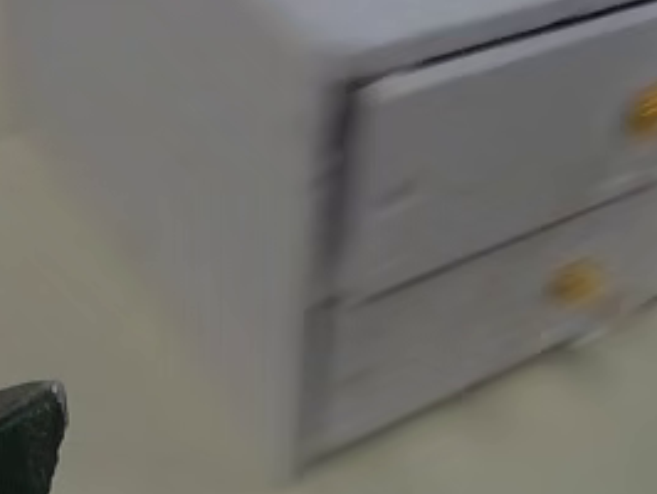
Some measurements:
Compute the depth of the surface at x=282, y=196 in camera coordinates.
7.6 inches

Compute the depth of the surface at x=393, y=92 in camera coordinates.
7.0 inches

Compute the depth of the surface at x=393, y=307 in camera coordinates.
8.4 inches

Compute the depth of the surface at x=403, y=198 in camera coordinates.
7.6 inches

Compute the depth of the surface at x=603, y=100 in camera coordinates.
8.5 inches

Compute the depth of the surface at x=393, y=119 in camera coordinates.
7.1 inches

